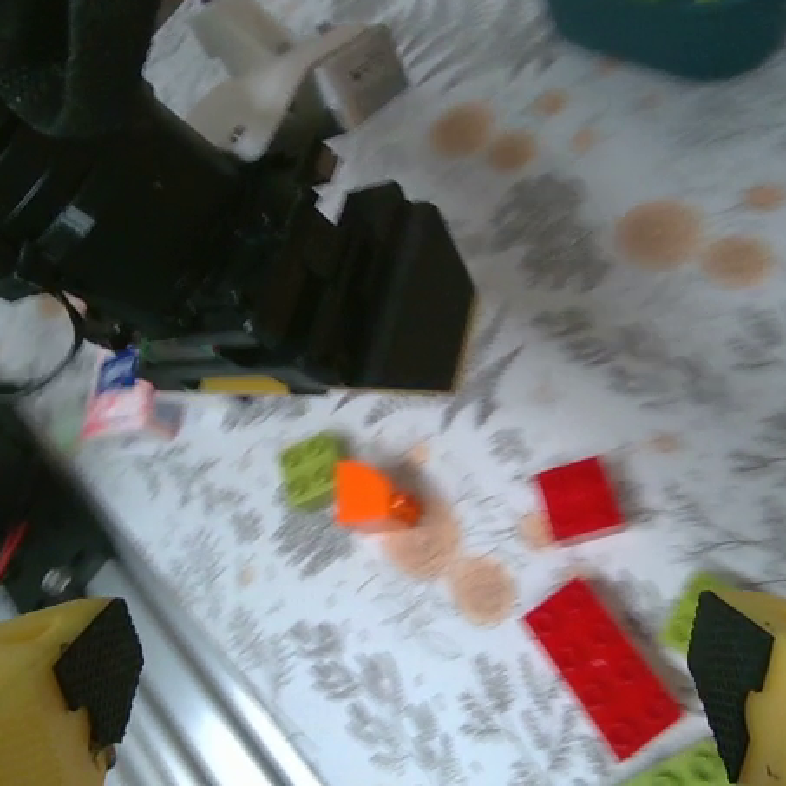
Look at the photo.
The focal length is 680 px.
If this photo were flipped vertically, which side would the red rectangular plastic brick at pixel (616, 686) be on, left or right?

right

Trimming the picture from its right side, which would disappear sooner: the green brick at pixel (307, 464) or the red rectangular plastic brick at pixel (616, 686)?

the red rectangular plastic brick

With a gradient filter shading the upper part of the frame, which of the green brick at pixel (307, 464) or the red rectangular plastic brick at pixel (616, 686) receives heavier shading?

the green brick

